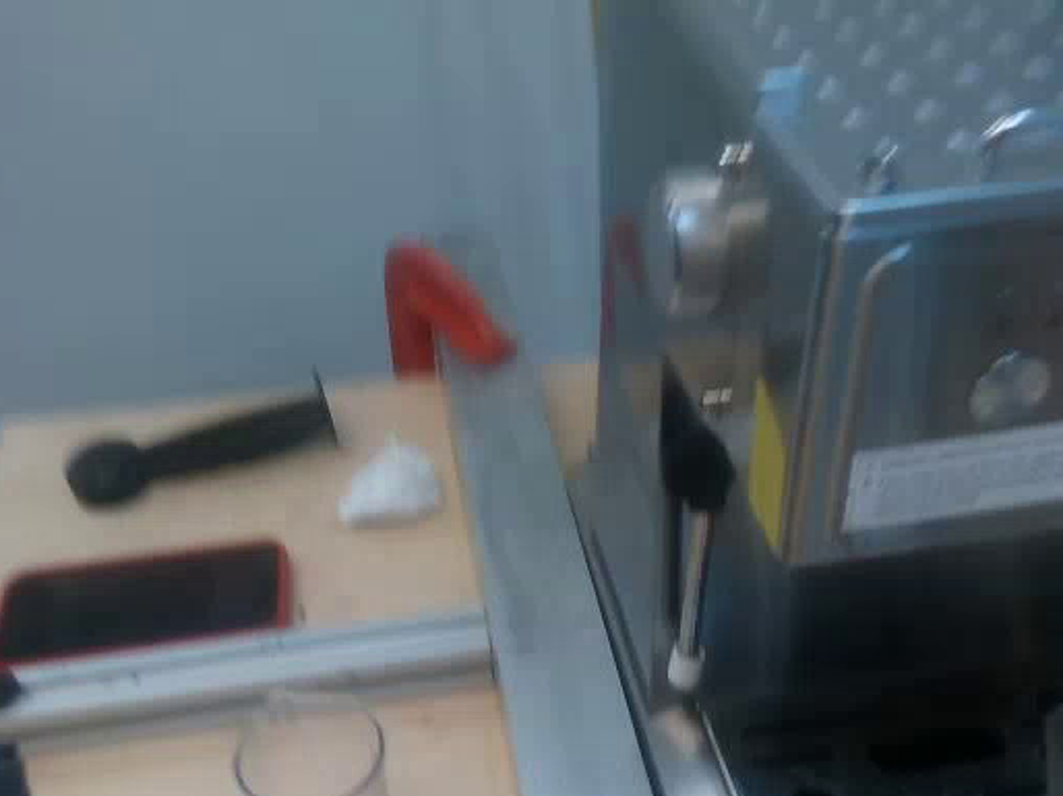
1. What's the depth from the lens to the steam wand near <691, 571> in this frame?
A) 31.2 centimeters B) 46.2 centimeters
B
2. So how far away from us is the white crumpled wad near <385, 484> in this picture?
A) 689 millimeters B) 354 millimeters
A
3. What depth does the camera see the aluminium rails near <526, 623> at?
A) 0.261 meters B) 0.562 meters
B
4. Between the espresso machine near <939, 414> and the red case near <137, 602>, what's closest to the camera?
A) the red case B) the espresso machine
B
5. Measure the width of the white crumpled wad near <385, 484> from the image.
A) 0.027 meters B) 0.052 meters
B
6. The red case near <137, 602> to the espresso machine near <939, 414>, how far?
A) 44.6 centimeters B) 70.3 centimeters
A
